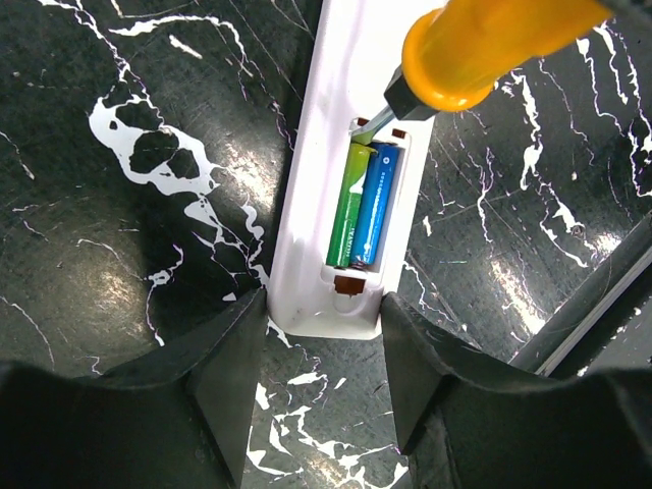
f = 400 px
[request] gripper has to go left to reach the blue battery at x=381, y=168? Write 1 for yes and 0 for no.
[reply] 0
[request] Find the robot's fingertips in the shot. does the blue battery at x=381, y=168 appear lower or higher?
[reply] In the shot, the blue battery at x=381, y=168 appears higher than the robot's fingertips.
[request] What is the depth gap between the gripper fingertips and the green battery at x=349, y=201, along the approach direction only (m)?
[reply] Around 0.018 m to go.
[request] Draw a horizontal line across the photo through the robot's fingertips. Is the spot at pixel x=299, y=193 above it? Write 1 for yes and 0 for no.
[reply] 1.
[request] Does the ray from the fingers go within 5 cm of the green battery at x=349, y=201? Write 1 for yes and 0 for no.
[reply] 1
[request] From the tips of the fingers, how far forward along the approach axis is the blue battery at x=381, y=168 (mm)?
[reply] Roughly 26 mm ahead of the tips.
